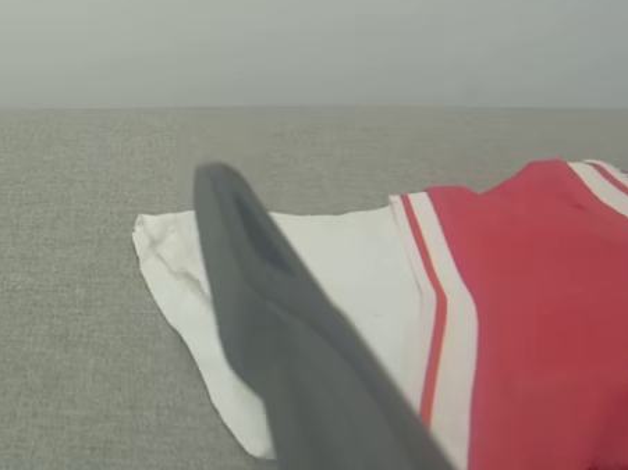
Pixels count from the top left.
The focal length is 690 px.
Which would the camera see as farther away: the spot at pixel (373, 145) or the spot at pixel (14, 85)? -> the spot at pixel (14, 85)
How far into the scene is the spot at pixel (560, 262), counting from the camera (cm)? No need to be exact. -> approximately 31 centimetres
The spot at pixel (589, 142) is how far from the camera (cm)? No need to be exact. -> approximately 46 centimetres
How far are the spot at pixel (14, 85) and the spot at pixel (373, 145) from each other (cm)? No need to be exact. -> approximately 36 centimetres
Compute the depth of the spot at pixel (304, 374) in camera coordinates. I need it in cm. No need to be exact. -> approximately 8 centimetres
